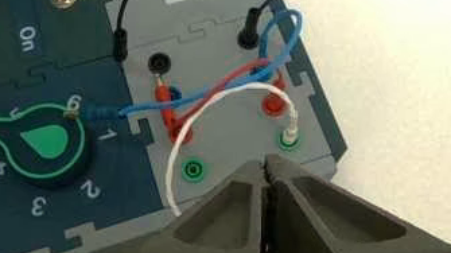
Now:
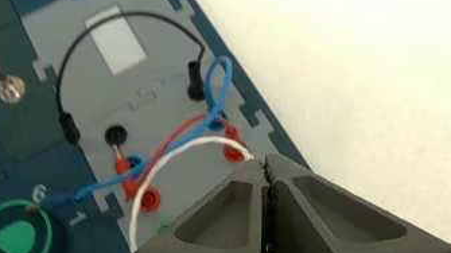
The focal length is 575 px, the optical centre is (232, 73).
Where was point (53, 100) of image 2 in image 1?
[104, 15]
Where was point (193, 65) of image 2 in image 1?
[253, 12]
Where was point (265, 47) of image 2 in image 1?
[310, 14]
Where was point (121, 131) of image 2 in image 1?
[166, 60]
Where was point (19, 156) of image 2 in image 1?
[60, 62]
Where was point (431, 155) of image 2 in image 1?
[449, 154]
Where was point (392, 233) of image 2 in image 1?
on the gripper
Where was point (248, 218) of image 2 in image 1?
on the gripper
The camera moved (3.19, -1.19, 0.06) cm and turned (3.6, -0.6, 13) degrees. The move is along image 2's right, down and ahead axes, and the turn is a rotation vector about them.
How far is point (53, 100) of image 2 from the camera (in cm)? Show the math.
In image 1: (104, 15)
Lens distortion: small
Corrected for the turn = (104, 15) rotated by (-3.6, 0.6, -13) degrees = (105, 80)
Disparity in x = 105 − 53 = 52 px
Pixels from centre = 105 − 232 = -127 px
Depth = (focal length × move right − pixels from centre × move ahead) / disparity = (575 × 3.19 − (-127) × 0.06) / 52 = (1834.25 − (-7.62)) / 52 = 1841.87 / 52 = 35.4 cm
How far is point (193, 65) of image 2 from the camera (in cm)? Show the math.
In image 1: (253, 12)
Lens distortion: small
Corrected for the turn = (253, 12) rotated by (-3.6, 0.6, -13) degrees = (249, 44)
Disparity in x = 249 − 193 = 56 px
Pixels from centre = 249 − 232 = 17 px
Depth = (focal length × move right − pixels from centre × move ahead) / disparity = (575 × 3.19 − 17 × 0.06) / 56 = (1834.25 − 1.02) / 56 = 1833.23 / 56 = 32.7 cm
